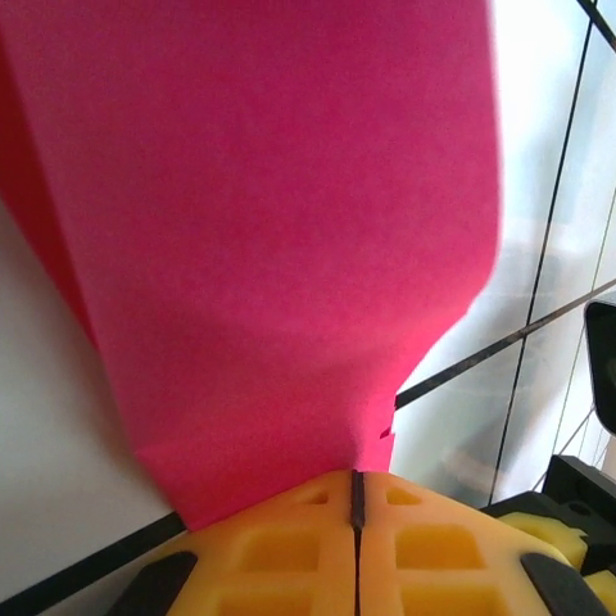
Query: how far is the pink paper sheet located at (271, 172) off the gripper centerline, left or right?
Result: left by 0.011 m
